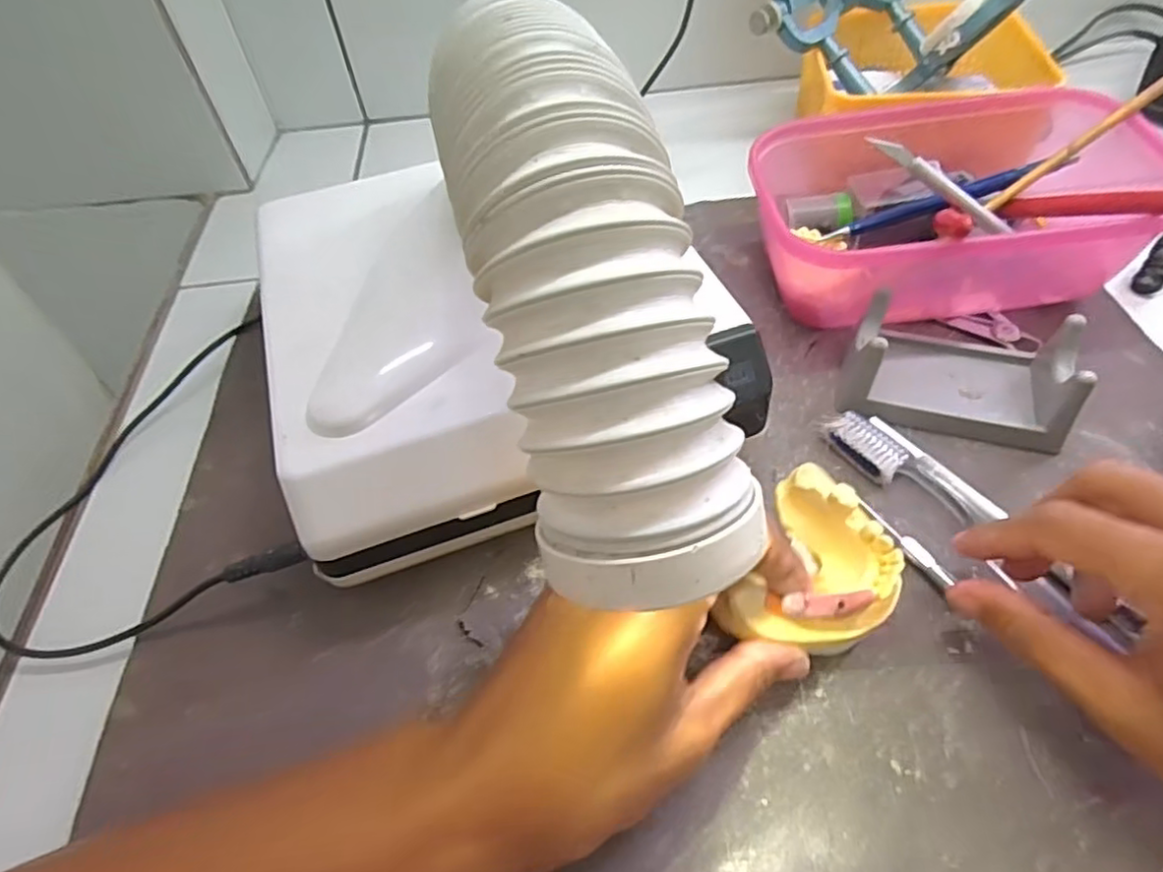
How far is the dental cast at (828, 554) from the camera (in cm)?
24.0
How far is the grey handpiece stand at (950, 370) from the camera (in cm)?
30.6
